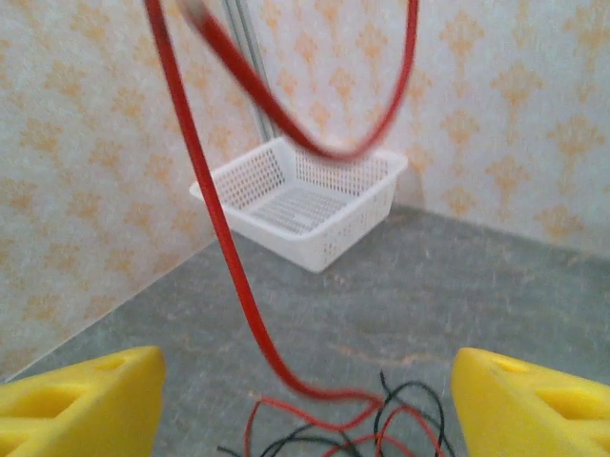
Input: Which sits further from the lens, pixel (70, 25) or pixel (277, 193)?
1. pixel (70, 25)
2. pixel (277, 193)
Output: 2. pixel (277, 193)
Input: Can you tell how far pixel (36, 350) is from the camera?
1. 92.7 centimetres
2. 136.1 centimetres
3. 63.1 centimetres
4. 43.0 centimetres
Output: 3. 63.1 centimetres
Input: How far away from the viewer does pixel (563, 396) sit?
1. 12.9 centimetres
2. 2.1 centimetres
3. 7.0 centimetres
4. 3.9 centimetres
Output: 3. 7.0 centimetres
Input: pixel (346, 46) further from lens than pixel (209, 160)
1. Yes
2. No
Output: 2. No
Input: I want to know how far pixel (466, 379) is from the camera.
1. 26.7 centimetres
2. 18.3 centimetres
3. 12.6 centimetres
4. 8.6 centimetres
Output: 4. 8.6 centimetres
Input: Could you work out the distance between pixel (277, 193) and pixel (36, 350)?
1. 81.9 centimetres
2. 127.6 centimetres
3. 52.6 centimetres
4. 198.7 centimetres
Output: 3. 52.6 centimetres
